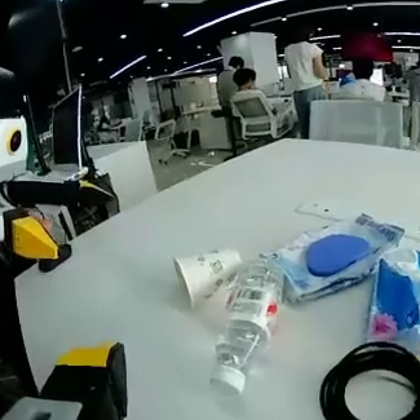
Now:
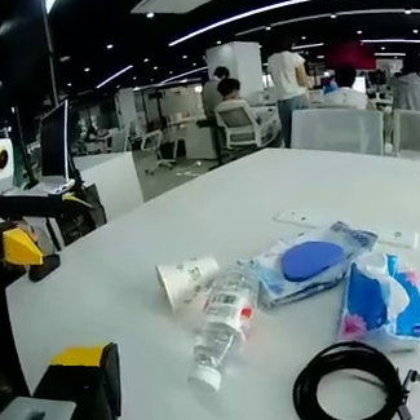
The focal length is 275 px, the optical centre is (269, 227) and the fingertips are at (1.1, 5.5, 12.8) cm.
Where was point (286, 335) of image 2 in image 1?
[312, 332]
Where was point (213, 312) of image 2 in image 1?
[238, 308]
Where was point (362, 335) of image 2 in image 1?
[393, 335]
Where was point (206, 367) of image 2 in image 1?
[230, 368]
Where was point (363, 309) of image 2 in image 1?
[394, 308]
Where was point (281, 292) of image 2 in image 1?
[306, 287]
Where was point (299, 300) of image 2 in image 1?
[325, 296]
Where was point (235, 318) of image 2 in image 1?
[261, 315]
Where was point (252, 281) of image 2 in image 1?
[277, 275]
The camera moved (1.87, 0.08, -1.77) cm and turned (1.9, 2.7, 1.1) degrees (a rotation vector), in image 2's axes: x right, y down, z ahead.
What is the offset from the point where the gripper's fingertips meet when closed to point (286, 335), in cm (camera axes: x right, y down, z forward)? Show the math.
Match in image 1: (312, 332)
Lens distortion: too large to triangulate
Depth ≈ 32.2 cm
Right of the camera ≈ 2.0 cm
Down from the camera ≈ 13.4 cm
Offset = (right, down, depth) - fingertips = (2.0, 13.4, 32.2) - (1.1, 5.5, 12.8) = (0.9, 7.9, 19.4) cm
Is that point where the fingertips would close? no
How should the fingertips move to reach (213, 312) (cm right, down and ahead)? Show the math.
Match in image 1: (238, 308)
Lens distortion: too large to triangulate
Depth ≈ 30.6 cm
Right of the camera ≈ -6.5 cm
Down from the camera ≈ 10.0 cm
Offset = (right, down, depth) - fingertips = (-6.5, 10.0, 30.6) - (1.1, 5.5, 12.8) = (-7.6, 4.5, 17.8) cm
Is that point where the fingertips would close? no
